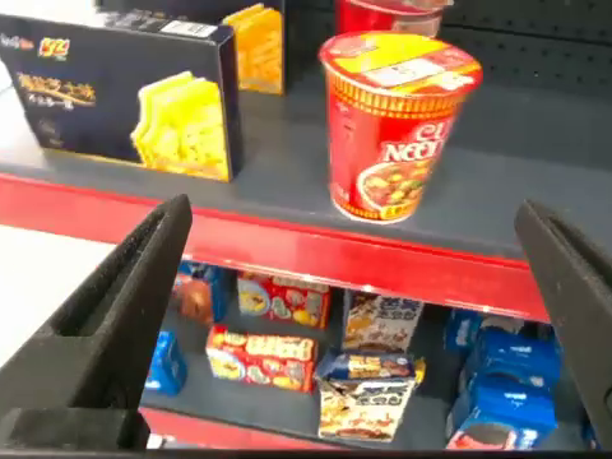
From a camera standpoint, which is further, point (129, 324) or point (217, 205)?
point (217, 205)

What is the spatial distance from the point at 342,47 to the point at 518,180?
0.563ft

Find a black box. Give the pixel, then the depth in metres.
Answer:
(123, 102), 0.269 metres

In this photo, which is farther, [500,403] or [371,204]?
[500,403]

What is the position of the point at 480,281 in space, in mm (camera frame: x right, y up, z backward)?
(113, -33, -265)

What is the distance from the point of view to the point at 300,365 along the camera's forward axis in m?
0.540

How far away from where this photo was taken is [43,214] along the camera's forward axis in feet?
0.984

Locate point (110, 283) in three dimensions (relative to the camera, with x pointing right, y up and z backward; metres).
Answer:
(-0.043, -0.012, -0.092)

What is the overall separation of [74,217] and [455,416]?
1.627ft

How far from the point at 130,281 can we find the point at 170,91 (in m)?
0.200

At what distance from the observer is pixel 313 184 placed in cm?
29.4

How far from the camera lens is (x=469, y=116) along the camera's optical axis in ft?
1.281

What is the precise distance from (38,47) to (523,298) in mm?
343

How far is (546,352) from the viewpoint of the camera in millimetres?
522

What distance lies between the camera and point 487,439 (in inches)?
19.60

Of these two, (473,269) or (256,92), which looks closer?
(473,269)

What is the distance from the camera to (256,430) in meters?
0.550

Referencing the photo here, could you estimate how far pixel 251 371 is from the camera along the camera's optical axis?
0.565 meters
